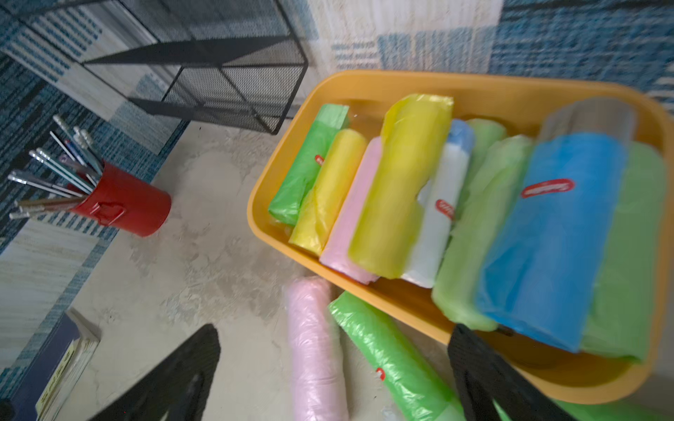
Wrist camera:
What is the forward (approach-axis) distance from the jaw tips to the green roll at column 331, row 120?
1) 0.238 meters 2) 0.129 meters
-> 1)
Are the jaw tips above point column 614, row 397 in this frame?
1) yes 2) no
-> 1)
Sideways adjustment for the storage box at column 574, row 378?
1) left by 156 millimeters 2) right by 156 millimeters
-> 2)
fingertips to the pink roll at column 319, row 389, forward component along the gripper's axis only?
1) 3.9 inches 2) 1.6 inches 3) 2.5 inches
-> 3)
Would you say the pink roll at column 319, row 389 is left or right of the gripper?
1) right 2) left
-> 2)
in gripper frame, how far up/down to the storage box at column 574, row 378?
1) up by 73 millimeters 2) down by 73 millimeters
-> 2)
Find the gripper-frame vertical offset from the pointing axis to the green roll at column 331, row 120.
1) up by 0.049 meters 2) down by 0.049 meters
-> 1)
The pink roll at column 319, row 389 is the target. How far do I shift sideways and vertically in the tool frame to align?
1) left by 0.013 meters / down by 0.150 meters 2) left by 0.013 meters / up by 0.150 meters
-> 1)
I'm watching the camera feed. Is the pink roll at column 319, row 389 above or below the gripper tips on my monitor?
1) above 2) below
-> 2)
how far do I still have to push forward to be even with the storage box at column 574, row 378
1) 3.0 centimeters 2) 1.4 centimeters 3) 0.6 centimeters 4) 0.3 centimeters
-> 1)
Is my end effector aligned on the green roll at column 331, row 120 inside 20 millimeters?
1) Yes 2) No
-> 2)
